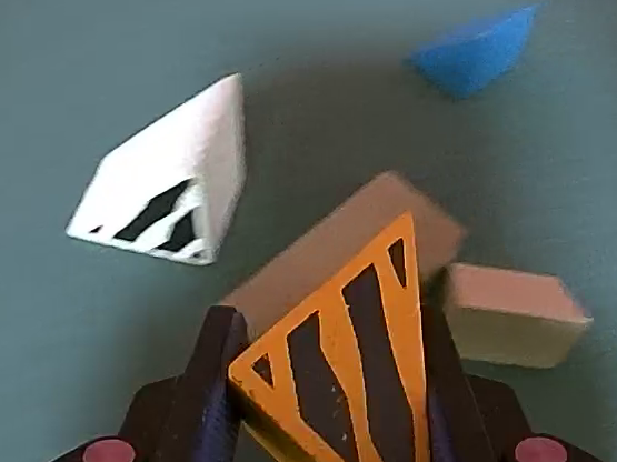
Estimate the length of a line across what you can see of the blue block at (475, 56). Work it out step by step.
Real size ≈ 4.0 cm
Edges: (426, 80), (532, 29)
Size in the image = √((532 − 426)² + (80 − 29)²) = 118 px
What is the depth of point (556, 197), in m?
0.19
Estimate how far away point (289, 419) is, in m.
0.09
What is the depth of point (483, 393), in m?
0.10
